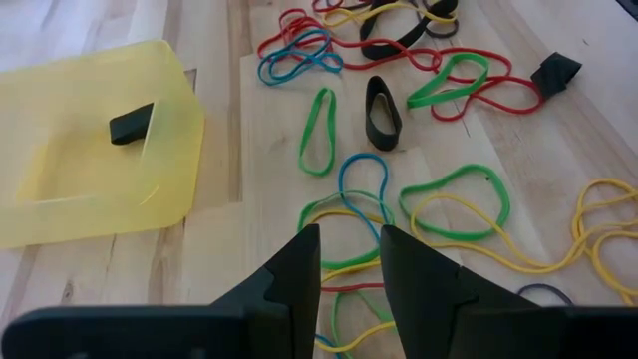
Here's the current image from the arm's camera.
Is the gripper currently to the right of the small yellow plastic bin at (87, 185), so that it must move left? yep
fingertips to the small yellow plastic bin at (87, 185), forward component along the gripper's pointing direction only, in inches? 5.8
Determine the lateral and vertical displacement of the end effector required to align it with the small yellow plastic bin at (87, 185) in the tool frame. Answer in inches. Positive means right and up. [-8.0, -1.4]
